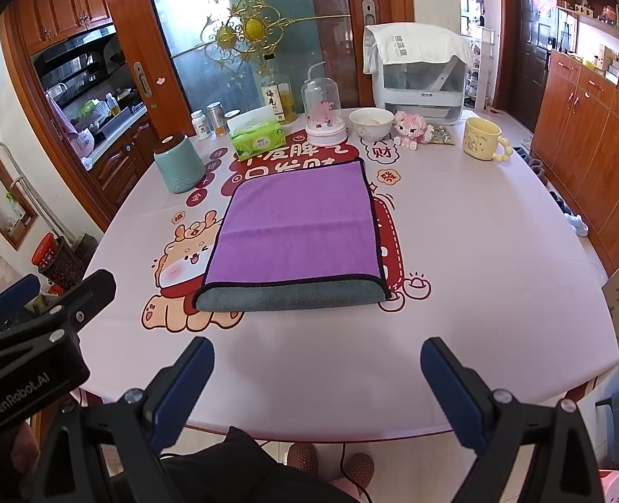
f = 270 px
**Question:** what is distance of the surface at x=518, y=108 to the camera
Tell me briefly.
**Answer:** Depth: 2.069 metres.

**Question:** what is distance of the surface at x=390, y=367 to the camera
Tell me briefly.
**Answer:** Its depth is about 0.304 metres.

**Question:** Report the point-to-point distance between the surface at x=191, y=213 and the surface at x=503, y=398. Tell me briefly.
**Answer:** About 0.617 metres, straight-line.

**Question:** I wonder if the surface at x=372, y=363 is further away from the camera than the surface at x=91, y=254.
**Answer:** Nope

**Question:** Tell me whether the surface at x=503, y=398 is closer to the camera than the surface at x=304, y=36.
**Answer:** Yep

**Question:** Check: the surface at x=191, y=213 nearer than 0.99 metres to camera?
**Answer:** Yep

